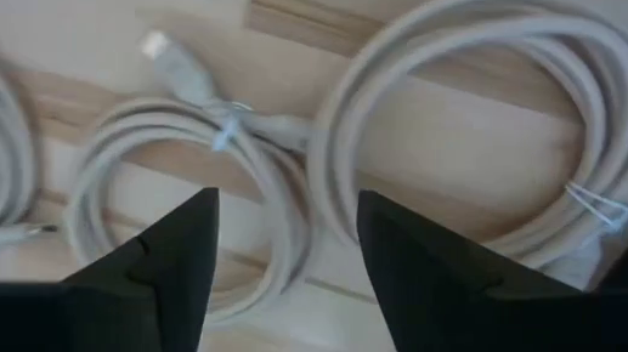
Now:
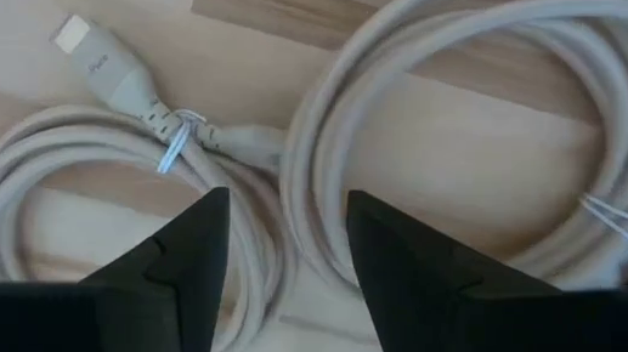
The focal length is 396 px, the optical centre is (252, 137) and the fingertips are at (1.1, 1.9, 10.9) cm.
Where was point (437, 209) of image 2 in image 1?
[441, 191]
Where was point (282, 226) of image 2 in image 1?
[309, 199]
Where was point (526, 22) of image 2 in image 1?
[506, 37]
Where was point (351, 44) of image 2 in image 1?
[363, 53]
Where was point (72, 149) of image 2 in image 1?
[147, 131]
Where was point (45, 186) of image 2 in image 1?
[126, 160]
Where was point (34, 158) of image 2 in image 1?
[118, 138]
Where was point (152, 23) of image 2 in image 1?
[214, 36]
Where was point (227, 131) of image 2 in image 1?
[267, 119]
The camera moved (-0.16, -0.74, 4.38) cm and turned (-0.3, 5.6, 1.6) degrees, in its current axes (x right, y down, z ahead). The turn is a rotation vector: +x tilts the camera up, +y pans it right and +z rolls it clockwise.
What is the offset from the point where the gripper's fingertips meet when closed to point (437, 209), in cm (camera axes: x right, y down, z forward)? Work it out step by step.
In image 1: (441, 191)
Lens distortion: small
Corrected for the turn = (441, 191) rotated by (0.3, -5.6, -1.6) degrees = (397, 182)
Parallax in x = 397 − 437 = -40 px
Pixels from centre = 397 − 252 = 145 px
Depth = (focal length × move right − pixels from centre × move ahead) ÷ parallax = (396 × (-0.16) − 145 × 4.38) ÷ (-40) = (-63.36 − 635.1) ÷ (-40) = -698.46 ÷ (-40) = 17.5 cm
Right of the camera = (x − centre x) × depth ÷ focal length = (437 − 252) × 17.5 ÷ 396 = 8.2 cm
Down from the camera = (y − centre y) × depth ÷ focal length = (209 − 137) × 17.5 ÷ 396 = 3.2 cm
From the fingertips = (right, down, depth) − fingertips = (8.2, 3.2, 17.5) − (1.1, 1.9, 10.9) = (7.1, 1.3, 6.6) cm
Between the fingers? no
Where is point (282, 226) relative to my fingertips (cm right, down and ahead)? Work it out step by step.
In image 1: (309, 199)
Lens distortion: small
Corrected for the turn = (309, 199) rotated by (0.3, -5.6, -1.6) degrees = (272, 195)
Parallax in y = 195 − 226 = -31 px
Pixels from centre = 195 − 137 = 58 px
Depth = (focal length × move down − pixels from centre × move ahead) ÷ parallax = (396 × (-0.74) − 58 × 4.38) ÷ (-31) = (-293.04 − 254.04) ÷ (-31) = -547.08 ÷ (-31) = 17.6 cm
Right of the camera = (x − centre x) × depth ÷ focal length = (282 − 252) × 17.6 ÷ 396 = 1.3 cm
Down from the camera = (y − centre y) × depth ÷ focal length = (226 − 137) × 17.6 ÷ 396 = 4.0 cm
From the fingertips = (right, down, depth) − fingertips = (1.3, 4.0, 17.6) − (1.1, 1.9, 10.9) = (0.2, 2.1, 6.7) cm
Between the fingers? no
